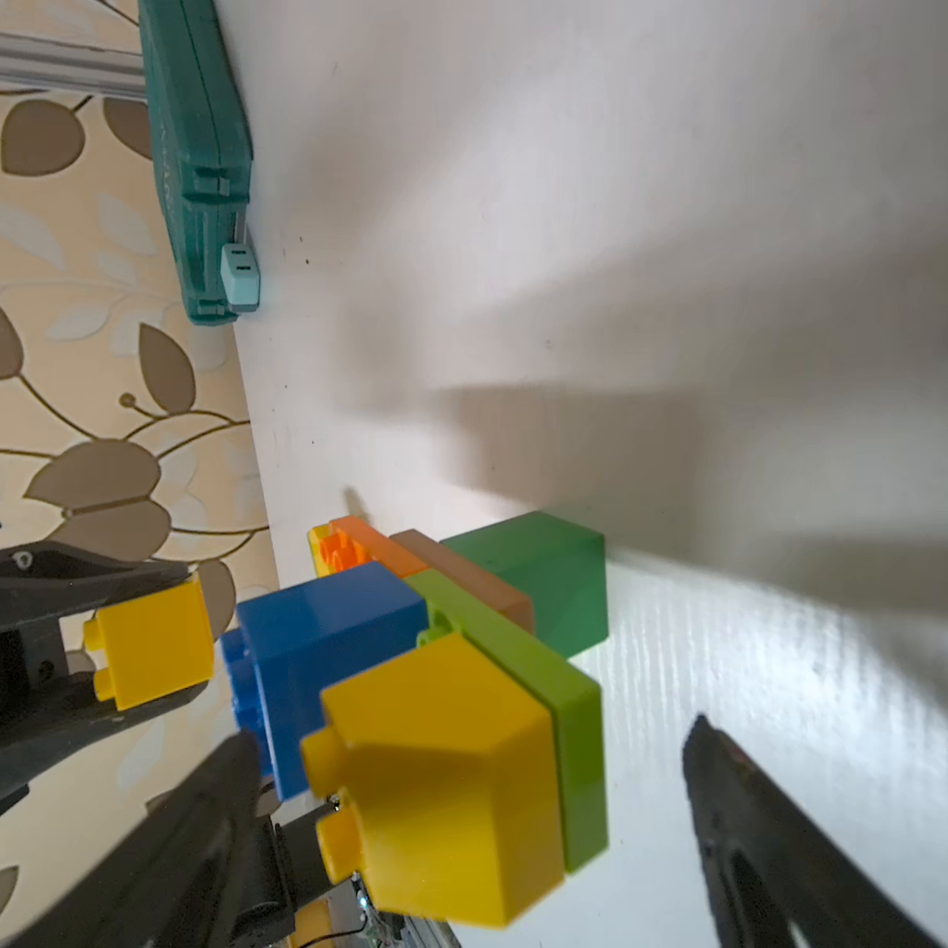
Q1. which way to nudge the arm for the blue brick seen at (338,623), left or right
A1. left

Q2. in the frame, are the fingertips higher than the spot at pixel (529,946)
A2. Yes.

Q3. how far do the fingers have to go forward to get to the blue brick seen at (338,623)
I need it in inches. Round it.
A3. Close to 1 inch.

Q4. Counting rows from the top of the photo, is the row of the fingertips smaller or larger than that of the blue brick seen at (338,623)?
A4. The row number is larger for the fingertips.

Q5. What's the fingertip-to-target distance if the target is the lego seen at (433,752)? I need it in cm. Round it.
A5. Around 2 centimetres, I'd say.

